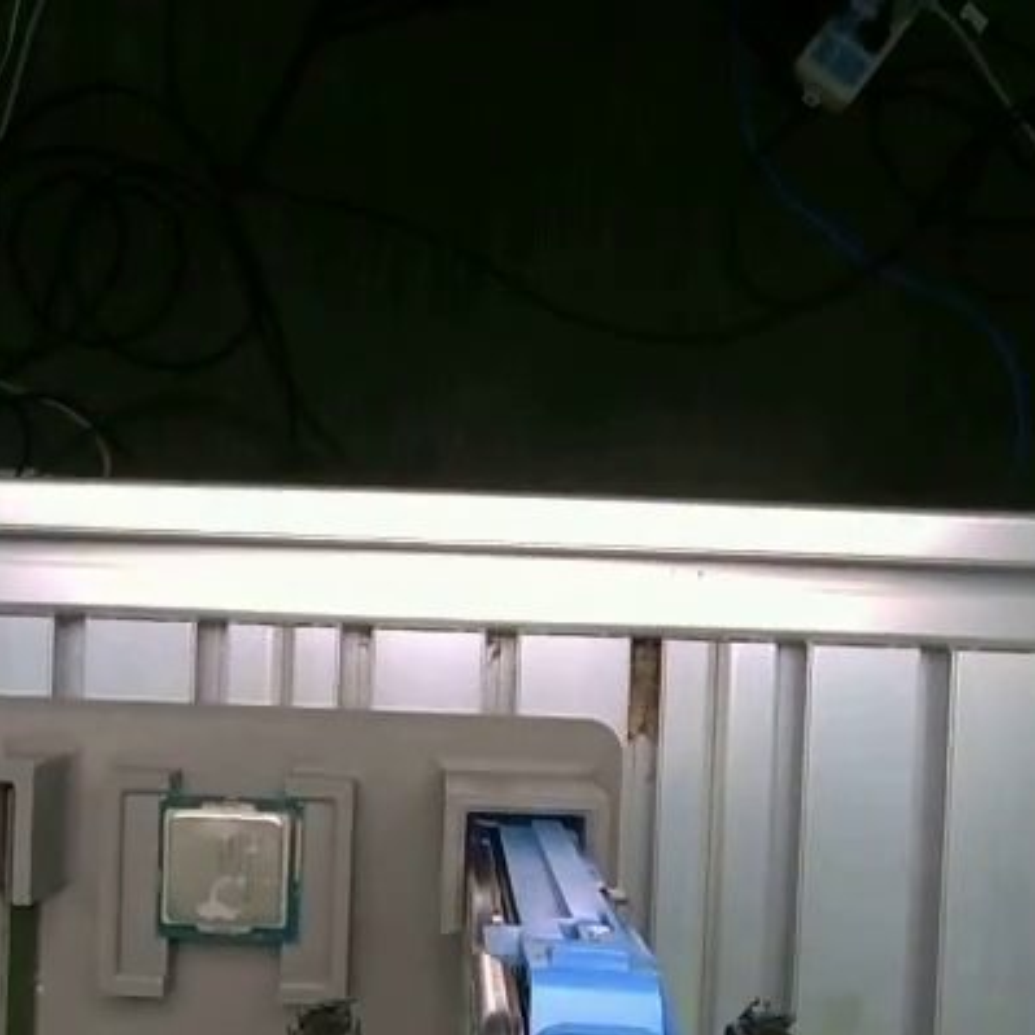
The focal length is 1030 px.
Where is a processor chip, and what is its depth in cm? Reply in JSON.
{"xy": [226, 849], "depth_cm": 26.1}
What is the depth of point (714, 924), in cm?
28.3
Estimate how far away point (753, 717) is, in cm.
28.2
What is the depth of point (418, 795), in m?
0.273
